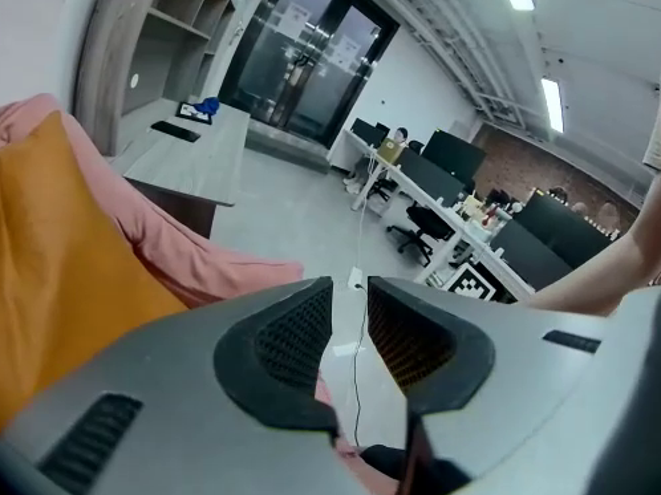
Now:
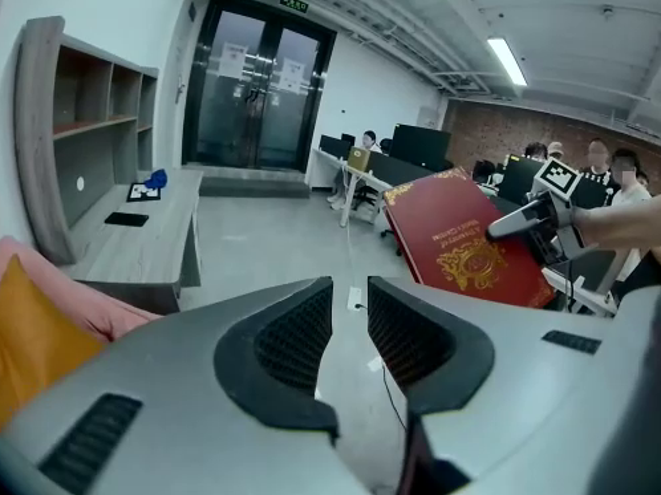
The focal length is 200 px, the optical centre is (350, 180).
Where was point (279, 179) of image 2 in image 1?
[303, 148]
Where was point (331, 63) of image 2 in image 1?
[385, 52]
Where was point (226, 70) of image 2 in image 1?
[284, 28]
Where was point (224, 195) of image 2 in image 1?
[248, 147]
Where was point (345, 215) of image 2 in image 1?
[359, 201]
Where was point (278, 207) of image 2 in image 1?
[296, 174]
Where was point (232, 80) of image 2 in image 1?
[288, 39]
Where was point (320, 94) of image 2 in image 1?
[365, 82]
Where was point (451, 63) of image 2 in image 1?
[498, 88]
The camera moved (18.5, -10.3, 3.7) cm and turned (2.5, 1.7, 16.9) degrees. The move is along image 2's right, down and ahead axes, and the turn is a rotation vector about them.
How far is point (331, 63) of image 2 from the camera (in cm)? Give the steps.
Match in image 1: (385, 52)
Lens distortion: too large to triangulate
Depth by eye ≈ 290.4 cm
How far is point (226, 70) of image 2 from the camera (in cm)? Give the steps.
Match in image 1: (284, 28)
Lens distortion: too large to triangulate
Depth by eye ≈ 229.1 cm
